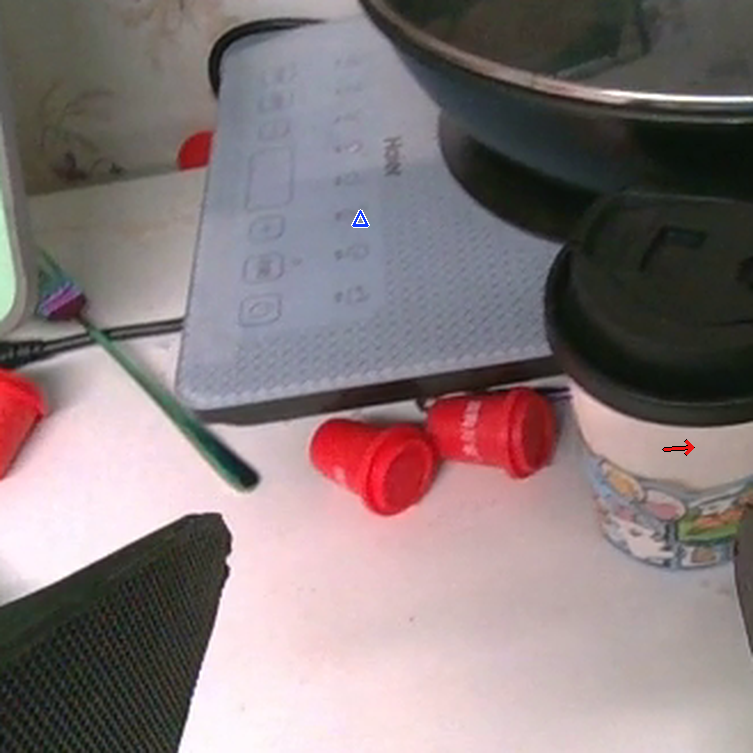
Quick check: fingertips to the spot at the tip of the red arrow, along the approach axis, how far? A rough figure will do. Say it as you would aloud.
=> eight centimetres
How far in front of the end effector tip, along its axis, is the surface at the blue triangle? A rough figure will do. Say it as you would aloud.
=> twenty-four centimetres
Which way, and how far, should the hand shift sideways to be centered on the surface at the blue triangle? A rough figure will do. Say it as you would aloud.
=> left five centimetres
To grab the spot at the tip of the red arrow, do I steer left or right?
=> right
